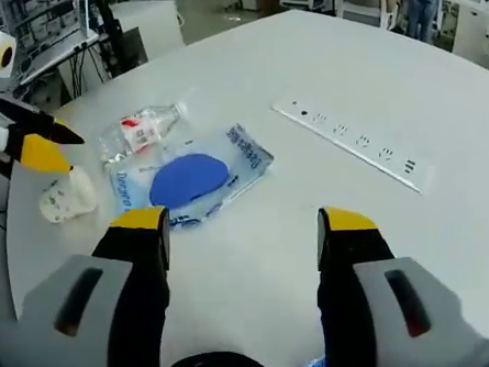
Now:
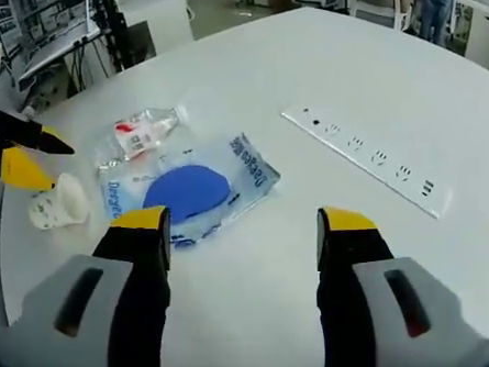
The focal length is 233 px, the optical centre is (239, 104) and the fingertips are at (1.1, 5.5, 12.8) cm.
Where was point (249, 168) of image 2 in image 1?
[246, 153]
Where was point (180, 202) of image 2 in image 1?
[184, 187]
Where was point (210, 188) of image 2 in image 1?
[211, 173]
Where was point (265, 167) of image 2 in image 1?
[259, 151]
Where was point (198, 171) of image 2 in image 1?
[199, 159]
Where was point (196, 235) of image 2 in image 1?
[200, 215]
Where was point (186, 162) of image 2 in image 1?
[187, 151]
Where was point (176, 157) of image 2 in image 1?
[178, 148]
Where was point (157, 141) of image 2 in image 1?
[159, 135]
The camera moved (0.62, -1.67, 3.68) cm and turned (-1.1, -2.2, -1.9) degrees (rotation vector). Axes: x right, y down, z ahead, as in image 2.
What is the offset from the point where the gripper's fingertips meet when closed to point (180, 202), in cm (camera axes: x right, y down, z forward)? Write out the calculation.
Same point in image 1: (184, 187)
Lens distortion: too large to triangulate
Estimated depth ~ 25.0 cm
Right of the camera ~ -6.9 cm
Down from the camera ~ 11.6 cm
Offset = (right, down, depth) - fingertips = (-6.9, 11.6, 25.0) - (1.1, 5.5, 12.8) = (-8.0, 6.1, 12.2) cm
Would the fingertips close on that exact spot? no
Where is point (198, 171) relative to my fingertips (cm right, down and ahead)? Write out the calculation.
Same point in image 1: (199, 159)
Lens distortion: too large to triangulate
Estimated depth ~ 28.4 cm
Right of the camera ~ -5.2 cm
Down from the camera ~ 8.6 cm
Offset = (right, down, depth) - fingertips = (-5.2, 8.6, 28.4) - (1.1, 5.5, 12.8) = (-6.3, 3.1, 15.6) cm
Would the fingertips close on that exact spot? no
